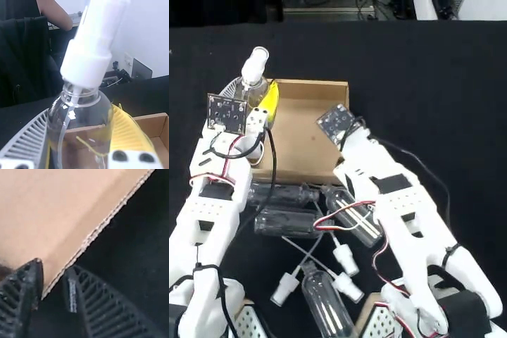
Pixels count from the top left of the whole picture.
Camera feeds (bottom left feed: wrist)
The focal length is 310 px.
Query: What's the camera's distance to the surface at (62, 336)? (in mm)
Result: roughly 173mm
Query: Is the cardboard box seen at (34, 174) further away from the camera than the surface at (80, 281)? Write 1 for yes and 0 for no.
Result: 1
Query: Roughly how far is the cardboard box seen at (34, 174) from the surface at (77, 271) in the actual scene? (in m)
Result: roughly 0.079m
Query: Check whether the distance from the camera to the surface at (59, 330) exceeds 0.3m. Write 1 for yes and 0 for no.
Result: 0
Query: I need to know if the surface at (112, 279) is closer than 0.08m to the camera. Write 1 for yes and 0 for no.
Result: 0
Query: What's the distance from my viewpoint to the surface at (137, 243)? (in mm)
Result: roughly 190mm
